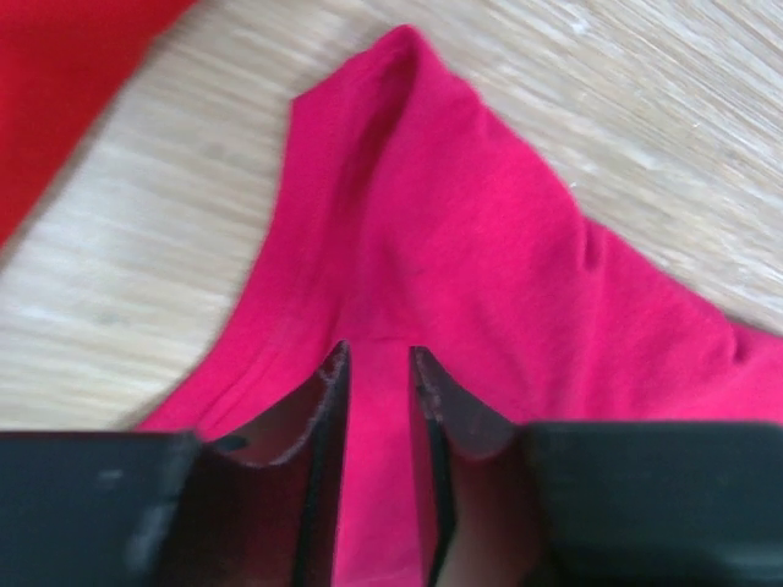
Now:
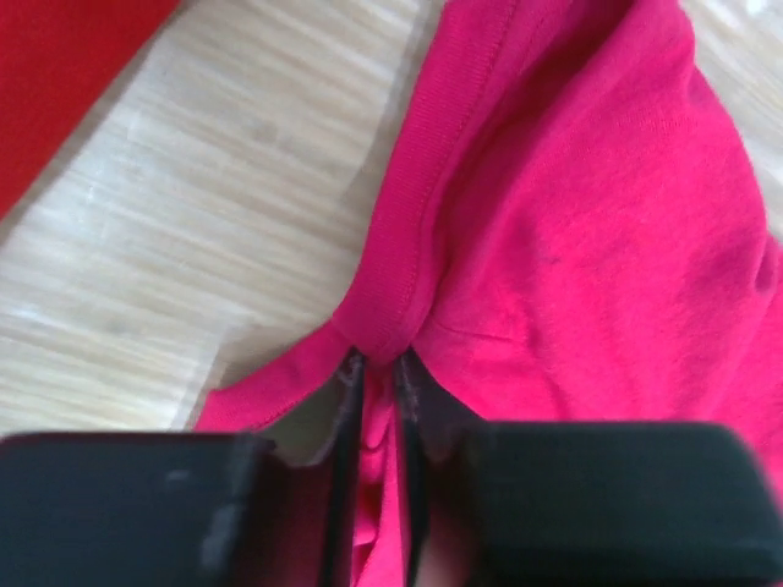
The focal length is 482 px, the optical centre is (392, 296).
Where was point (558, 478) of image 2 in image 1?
on the gripper
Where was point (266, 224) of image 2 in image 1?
[223, 223]
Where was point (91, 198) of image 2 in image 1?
[81, 214]
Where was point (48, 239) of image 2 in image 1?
[49, 249]
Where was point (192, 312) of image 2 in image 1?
[169, 300]
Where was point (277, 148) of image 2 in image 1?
[225, 163]
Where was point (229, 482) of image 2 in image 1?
on the gripper
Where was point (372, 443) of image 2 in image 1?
hidden
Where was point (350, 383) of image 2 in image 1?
on the gripper
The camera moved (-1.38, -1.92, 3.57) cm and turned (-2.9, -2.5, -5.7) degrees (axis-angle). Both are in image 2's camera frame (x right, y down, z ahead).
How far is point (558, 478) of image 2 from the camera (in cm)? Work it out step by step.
Match in image 1: it moves with the camera, so can't triangulate
Depth by eye ≈ 3.2 cm
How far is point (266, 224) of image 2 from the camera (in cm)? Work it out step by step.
Match in image 1: (223, 223)
Lens distortion: small
Corrected for the turn = (223, 223) rotated by (2.9, 2.5, 5.7) degrees = (254, 184)
Parallax in y = 184 - 224 = -40 px
Pixels from centre = 184 - 296 = -112 px
Depth = (focal length * move down - pixels from centre * move ahead) / parallax = (482 * (-1.92) - (-112) * 3.57) / (-40) = (-925.44 - (-399.84)) / (-40) = -525.6 / (-40) = 13.1 cm
